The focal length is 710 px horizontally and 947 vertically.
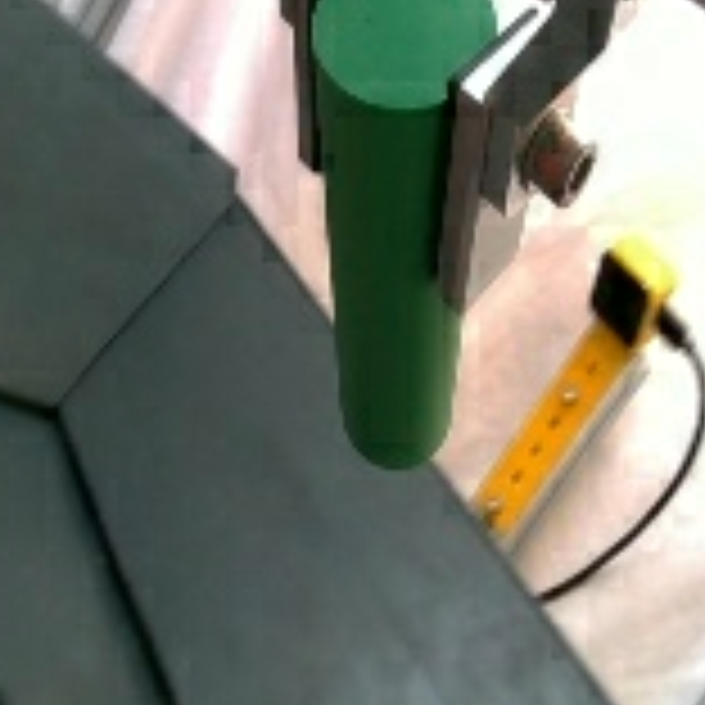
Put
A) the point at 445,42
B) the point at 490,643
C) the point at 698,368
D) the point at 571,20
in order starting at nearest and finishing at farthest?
the point at 571,20 < the point at 445,42 < the point at 490,643 < the point at 698,368

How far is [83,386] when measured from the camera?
0.496 metres

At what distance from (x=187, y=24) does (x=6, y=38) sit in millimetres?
447

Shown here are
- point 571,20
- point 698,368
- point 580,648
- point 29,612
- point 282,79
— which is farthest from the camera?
point 282,79

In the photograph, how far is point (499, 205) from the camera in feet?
0.370

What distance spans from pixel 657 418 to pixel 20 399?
1.458ft

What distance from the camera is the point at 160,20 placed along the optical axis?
91.1cm

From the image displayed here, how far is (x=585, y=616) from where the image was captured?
500 mm

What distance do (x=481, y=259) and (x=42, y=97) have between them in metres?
0.438

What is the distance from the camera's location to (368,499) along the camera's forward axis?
458 mm

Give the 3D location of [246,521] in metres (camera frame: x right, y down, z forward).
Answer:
(-0.066, 0.079, 0.441)

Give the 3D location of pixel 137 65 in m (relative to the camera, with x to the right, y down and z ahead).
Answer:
(-0.278, -0.279, 0.914)

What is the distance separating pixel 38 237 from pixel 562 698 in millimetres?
393

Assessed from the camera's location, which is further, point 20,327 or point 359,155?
point 20,327

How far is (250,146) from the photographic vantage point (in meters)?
0.765

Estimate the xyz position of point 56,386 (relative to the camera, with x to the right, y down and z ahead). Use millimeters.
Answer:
(-201, 17, 482)

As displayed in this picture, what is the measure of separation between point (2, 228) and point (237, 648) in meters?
0.250

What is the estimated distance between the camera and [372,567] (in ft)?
1.411

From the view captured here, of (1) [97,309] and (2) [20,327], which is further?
(1) [97,309]

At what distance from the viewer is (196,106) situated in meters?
0.835

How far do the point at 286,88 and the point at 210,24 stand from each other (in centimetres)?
16.9

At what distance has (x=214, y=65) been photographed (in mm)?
833

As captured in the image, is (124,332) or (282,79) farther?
(282,79)
